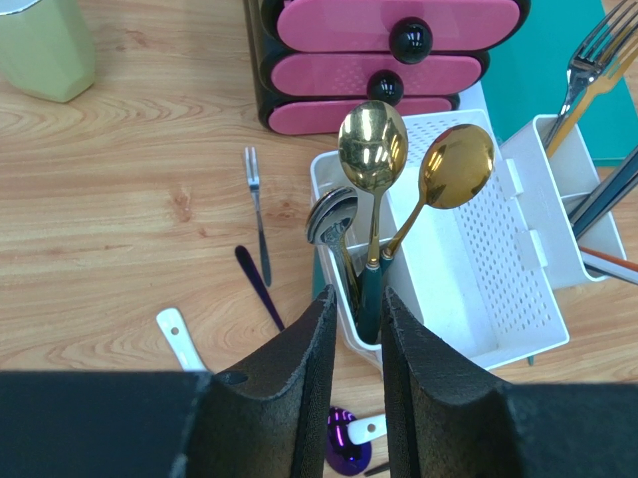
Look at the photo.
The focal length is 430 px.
From where the picture was taken, the spot at pixel (75,319) is about 36 centimeters away.
The segment joining the spot at pixel (498,259) and the spot at pixel (75,319) has a length of 35 centimeters.
distance from the spot at pixel (531,245) to the spot at pixel (385,449) is roughly 21 centimeters
In the real scene, the spot at pixel (262,145) and the spot at pixel (61,34) are separated by 17 centimeters, point to point.
Relative to the camera, the spot at pixel (240,246) is deeper than the spot at pixel (531,245) by 8 centimeters.
Between the spot at pixel (61,34) and the spot at pixel (262,145), the one lying at greater depth is the spot at pixel (262,145).
The camera sees the spot at pixel (498,259) at a depth of 37 centimeters.
The spot at pixel (385,449) has a depth from the camera of 36 centimeters.
